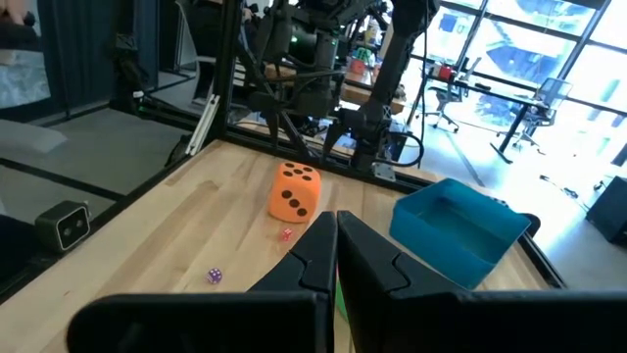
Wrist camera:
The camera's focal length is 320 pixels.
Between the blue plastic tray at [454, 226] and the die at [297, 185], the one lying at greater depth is the blue plastic tray.
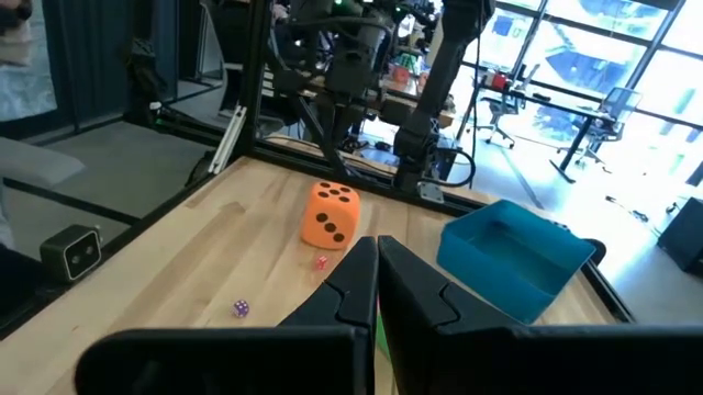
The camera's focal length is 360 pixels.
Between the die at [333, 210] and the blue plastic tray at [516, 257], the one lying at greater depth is the blue plastic tray.
